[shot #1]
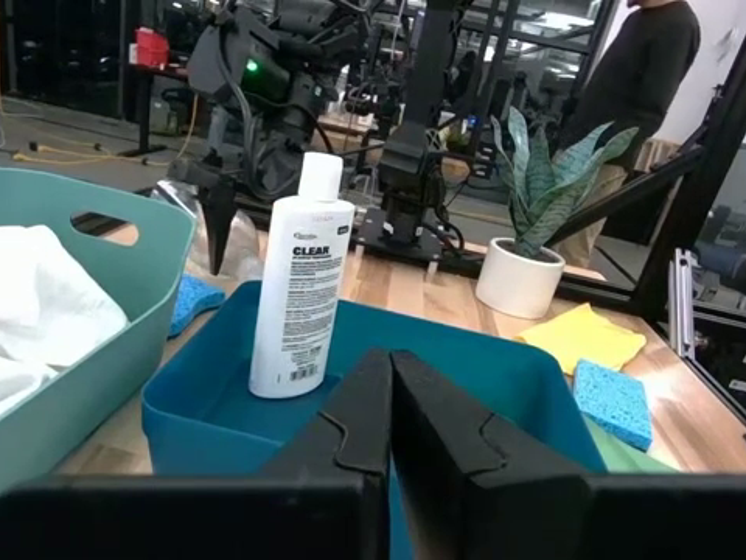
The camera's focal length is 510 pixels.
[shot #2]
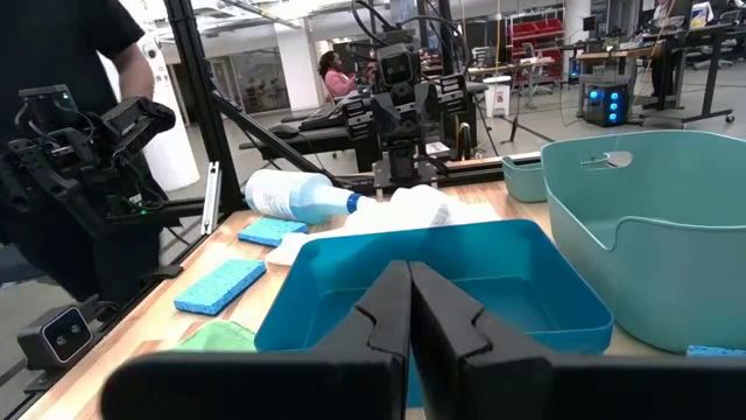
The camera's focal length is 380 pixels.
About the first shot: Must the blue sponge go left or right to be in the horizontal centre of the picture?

left

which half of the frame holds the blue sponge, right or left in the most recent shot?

left

